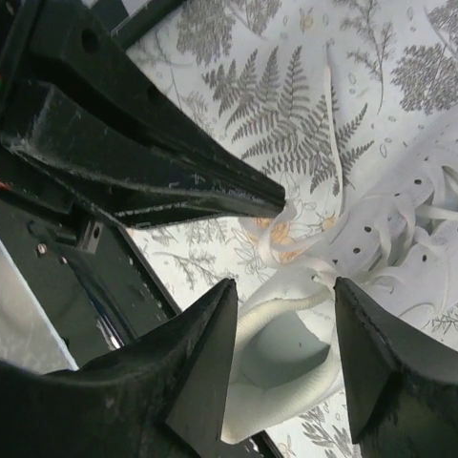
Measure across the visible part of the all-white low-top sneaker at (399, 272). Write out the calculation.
Real size ≈ 8.4 cm
Opposite edges: (342, 209), (437, 314)
Size in pixels = √((437 - 342)² + (314 - 209)²) = 142 px
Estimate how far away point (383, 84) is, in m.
0.30
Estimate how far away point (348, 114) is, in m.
0.31
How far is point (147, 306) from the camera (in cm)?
38.2
